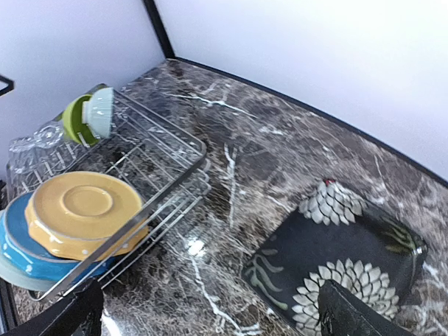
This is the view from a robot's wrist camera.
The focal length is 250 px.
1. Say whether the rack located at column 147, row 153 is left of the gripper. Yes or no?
Yes
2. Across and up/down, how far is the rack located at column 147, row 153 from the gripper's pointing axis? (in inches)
Left by 5.1in, then down by 4.0in
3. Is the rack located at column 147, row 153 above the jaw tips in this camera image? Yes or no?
Yes
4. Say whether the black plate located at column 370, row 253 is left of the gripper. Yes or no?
No
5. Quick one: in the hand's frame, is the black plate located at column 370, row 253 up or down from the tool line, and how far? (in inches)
Down by 5.0in
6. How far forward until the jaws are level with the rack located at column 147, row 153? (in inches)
16.0in
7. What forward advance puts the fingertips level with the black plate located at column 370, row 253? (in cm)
13.5cm
